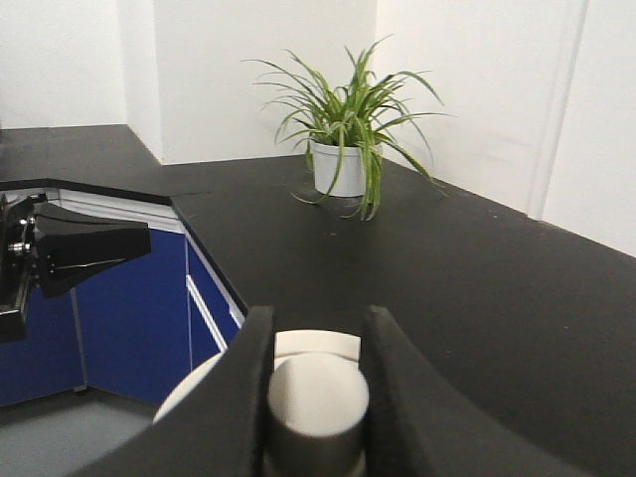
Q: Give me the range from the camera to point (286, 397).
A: about 94 mm
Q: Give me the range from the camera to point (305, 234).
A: about 1002 mm
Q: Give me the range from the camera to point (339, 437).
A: about 88 mm
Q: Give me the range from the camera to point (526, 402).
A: about 555 mm
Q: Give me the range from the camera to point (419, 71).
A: about 1425 mm
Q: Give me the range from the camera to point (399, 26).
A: about 1498 mm
